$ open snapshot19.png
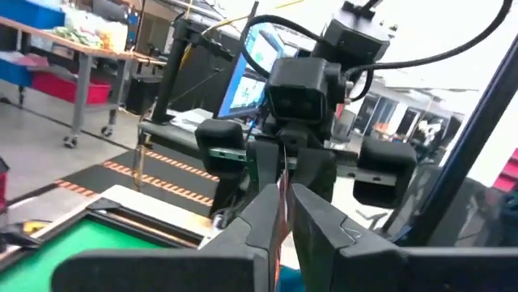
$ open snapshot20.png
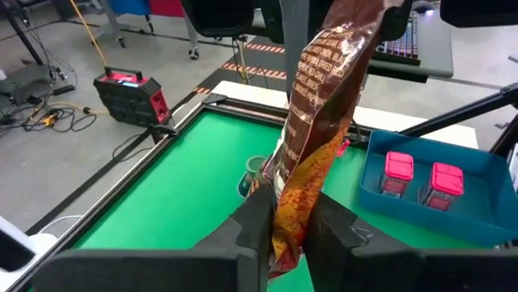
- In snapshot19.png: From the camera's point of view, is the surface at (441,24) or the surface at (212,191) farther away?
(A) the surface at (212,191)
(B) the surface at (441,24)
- (B) the surface at (441,24)
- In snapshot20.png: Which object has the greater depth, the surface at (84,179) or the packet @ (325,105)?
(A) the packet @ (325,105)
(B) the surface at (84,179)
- (B) the surface at (84,179)
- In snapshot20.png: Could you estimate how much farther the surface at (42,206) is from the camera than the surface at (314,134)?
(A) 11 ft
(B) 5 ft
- (B) 5 ft
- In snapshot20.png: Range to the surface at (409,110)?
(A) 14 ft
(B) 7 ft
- (B) 7 ft
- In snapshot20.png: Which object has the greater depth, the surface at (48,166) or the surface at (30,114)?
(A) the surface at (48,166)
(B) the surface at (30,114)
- (B) the surface at (30,114)
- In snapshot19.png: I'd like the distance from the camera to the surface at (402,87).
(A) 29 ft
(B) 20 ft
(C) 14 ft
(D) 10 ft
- (C) 14 ft
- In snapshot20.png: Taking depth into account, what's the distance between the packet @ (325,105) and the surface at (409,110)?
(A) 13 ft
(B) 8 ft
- (B) 8 ft
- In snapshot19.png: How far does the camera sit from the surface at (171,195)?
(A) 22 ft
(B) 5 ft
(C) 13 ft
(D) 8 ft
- (D) 8 ft
